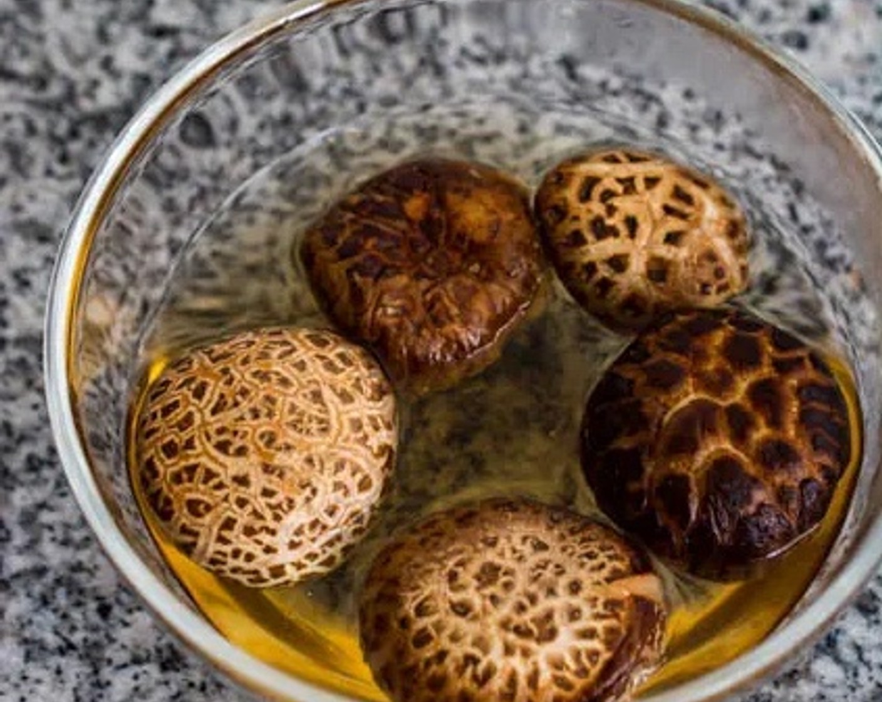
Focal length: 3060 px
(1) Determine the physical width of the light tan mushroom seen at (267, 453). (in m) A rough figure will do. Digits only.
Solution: 0.05
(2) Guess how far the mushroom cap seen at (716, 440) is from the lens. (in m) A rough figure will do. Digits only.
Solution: 0.52
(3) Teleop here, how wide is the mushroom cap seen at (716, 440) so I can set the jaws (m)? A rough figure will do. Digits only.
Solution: 0.05
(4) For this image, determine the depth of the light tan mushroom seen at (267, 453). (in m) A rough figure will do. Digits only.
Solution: 0.52
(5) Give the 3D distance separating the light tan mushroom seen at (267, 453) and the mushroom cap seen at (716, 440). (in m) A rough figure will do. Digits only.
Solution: 0.08
